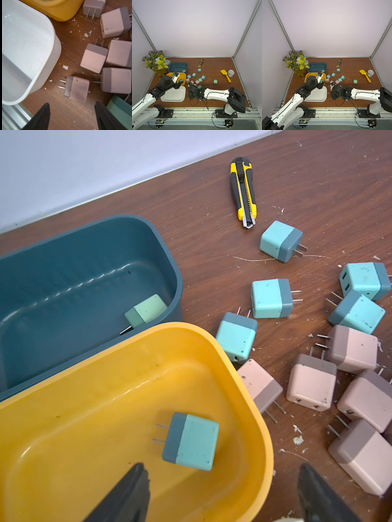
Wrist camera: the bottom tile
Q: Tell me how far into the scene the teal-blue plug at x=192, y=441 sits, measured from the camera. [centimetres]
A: 20 cm
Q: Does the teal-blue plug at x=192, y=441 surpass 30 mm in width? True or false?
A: true
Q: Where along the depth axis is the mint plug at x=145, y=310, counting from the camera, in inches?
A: 10 in
